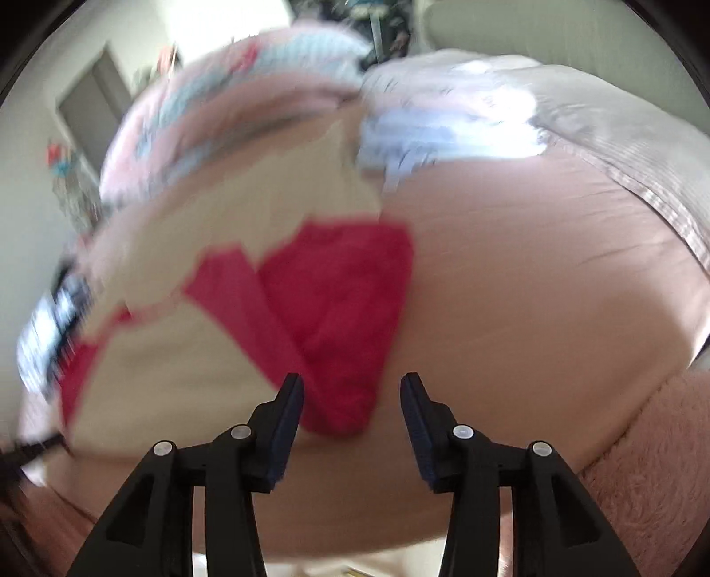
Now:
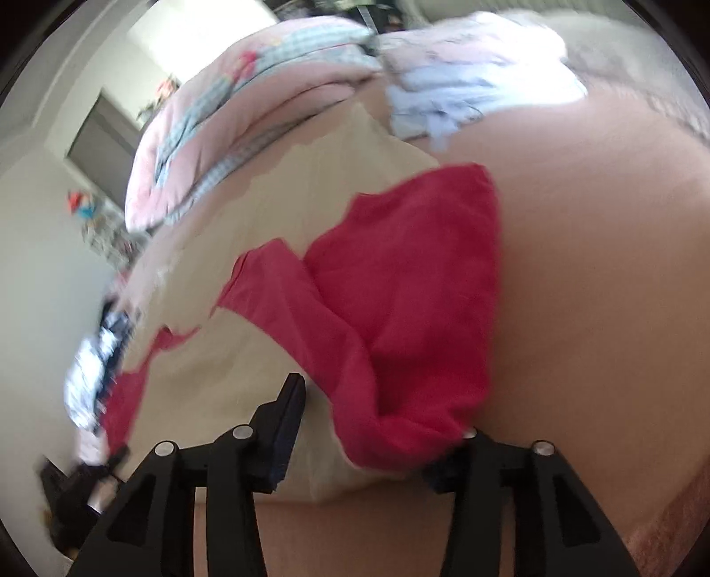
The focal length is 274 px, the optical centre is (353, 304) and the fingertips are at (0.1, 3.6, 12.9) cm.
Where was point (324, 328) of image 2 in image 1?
[269, 330]
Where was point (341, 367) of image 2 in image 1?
[281, 364]
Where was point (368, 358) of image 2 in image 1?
[302, 360]
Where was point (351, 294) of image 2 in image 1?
[292, 306]
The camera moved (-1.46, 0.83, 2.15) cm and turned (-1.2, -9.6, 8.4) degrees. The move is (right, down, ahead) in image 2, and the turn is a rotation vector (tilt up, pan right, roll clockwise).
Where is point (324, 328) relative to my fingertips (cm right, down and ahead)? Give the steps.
In image 1: (269, 330)
Lens distortion: too large to triangulate
Depth ≈ 13.2 cm
Right of the camera = (x - centre x) * depth / focal length = (324 - 353) * 13.2 / 274 = -1.4 cm
Down from the camera = (y - centre y) * depth / focal length = (328 - 304) * 13.2 / 274 = 1.2 cm
Offset = (right, down, depth) - fingertips = (-1.4, 1.2, 13.2) - (0.1, 3.6, 12.9) = (-1.5, -2.4, 0.3) cm
If I closed now, would that point be between the fingertips? no
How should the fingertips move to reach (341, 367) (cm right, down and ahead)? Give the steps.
In image 1: (281, 364)
Lens distortion: too large to triangulate
Depth ≈ 11.7 cm
Right of the camera = (x - centre x) * depth / focal length = (341 - 353) * 11.7 / 274 = -0.5 cm
Down from the camera = (y - centre y) * depth / focal length = (367 - 304) * 11.7 / 274 = 2.7 cm
Offset = (right, down, depth) - fingertips = (-0.5, 2.7, 11.7) - (0.1, 3.6, 12.9) = (-0.6, -0.9, -1.2) cm
If I closed now, would that point be between the fingertips? maybe
